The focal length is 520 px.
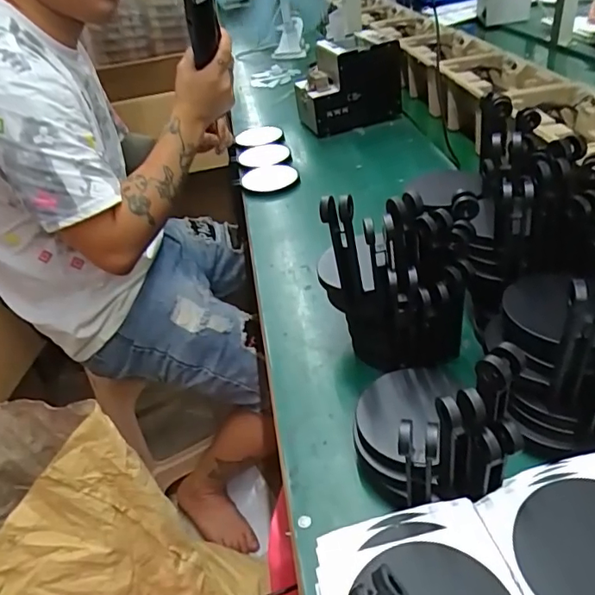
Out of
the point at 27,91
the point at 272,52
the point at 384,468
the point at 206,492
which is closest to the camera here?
the point at 384,468

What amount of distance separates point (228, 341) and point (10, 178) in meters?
0.423

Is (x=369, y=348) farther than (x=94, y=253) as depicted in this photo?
No

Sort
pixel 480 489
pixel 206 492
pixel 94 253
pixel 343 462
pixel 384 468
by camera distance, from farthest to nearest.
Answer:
pixel 206 492
pixel 94 253
pixel 343 462
pixel 384 468
pixel 480 489

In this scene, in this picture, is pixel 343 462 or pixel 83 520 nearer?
pixel 343 462

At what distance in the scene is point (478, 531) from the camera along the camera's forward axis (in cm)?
32.3

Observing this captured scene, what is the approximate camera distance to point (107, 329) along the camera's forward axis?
0.900m

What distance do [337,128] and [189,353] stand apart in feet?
1.738

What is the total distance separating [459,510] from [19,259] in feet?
2.477

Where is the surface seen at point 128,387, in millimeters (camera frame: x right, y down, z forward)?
(-342, 183, 1050)

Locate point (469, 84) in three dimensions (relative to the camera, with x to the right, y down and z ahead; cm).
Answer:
(28.2, -35.0, 84.8)

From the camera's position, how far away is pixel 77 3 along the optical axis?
0.793m

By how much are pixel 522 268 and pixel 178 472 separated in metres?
0.942

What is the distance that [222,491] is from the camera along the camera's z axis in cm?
115.7

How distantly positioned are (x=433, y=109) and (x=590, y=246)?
69.6 centimetres

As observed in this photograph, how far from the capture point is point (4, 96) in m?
0.645

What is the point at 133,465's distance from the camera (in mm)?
720

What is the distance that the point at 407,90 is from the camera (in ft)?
3.567

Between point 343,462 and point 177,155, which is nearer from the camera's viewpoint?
point 343,462

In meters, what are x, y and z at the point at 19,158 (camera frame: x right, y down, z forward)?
(-0.360, -0.180, 0.670)

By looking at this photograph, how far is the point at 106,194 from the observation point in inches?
27.97

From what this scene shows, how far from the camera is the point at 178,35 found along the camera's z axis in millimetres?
2146

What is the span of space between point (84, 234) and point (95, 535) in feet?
1.356
